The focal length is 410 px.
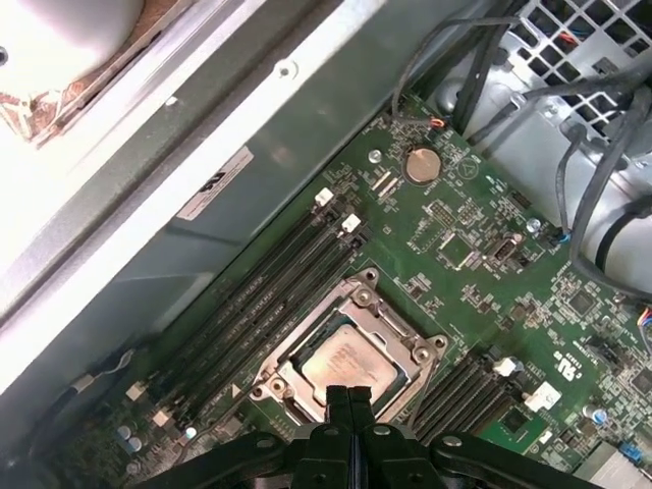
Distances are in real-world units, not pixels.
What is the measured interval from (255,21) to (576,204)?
0.236 m

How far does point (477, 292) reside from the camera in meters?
0.234

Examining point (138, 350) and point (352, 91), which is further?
point (138, 350)

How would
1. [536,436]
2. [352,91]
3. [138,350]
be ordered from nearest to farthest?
[352,91]
[536,436]
[138,350]

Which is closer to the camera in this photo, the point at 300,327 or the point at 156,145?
the point at 156,145

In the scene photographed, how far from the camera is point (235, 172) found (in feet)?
0.439

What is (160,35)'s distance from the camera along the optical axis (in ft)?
0.861

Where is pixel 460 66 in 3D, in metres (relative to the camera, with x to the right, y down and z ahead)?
(0.086, -0.115, 0.253)

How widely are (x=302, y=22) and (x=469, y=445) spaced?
0.112 meters

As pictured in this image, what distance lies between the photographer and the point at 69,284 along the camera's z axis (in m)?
0.086

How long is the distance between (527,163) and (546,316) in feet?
0.309

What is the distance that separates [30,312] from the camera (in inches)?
3.40

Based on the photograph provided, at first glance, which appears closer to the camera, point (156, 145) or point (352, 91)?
point (156, 145)

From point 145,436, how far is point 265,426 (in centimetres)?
7.0

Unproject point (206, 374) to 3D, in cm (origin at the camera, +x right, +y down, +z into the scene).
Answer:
(-6.7, 7.1, 22.9)

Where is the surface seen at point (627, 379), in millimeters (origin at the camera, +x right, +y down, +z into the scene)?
(177, 76, 233)

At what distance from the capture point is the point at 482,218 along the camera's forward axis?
0.774ft

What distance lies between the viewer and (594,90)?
0.216 meters

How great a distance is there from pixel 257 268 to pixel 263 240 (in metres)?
0.017

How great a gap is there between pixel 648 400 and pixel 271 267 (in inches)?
9.14

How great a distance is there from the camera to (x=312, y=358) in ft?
0.739

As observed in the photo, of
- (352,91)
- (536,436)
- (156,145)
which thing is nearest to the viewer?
(156,145)

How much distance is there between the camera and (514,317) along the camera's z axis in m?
0.232
